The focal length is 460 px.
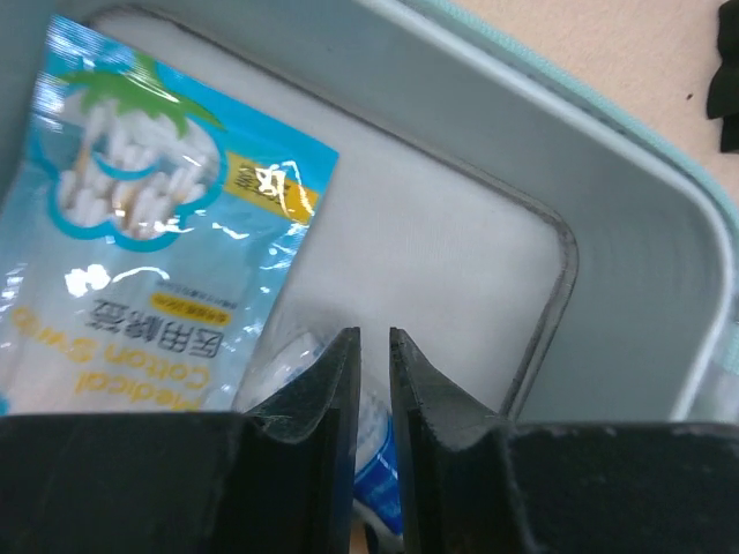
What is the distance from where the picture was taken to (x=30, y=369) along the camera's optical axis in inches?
5.94

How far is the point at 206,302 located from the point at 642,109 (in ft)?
0.684

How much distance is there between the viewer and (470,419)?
75mm

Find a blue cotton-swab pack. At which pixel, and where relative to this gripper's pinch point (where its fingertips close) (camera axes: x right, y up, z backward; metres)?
(140, 231), offset (-0.076, 0.035, 0.003)

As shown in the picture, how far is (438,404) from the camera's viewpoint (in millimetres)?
83

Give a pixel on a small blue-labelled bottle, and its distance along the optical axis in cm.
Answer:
[375, 485], 16.3 cm

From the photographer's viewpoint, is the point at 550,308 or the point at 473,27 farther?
the point at 550,308

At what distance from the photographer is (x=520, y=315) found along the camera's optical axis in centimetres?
19.8

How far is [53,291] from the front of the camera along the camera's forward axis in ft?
0.472

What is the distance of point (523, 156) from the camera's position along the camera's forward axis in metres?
0.147

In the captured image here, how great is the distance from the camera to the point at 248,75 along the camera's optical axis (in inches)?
6.43

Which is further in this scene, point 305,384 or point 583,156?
point 583,156

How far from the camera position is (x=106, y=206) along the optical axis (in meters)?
0.144

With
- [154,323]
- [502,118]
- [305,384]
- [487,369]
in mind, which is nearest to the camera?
[305,384]

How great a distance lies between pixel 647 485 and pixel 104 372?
0.166 metres

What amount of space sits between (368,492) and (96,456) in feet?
0.480

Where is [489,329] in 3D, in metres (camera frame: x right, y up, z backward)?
(0.047, -0.020, -0.196)

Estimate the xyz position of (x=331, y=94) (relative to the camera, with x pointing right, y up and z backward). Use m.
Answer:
(-0.017, 0.069, -0.164)

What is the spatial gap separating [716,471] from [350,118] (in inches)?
6.46
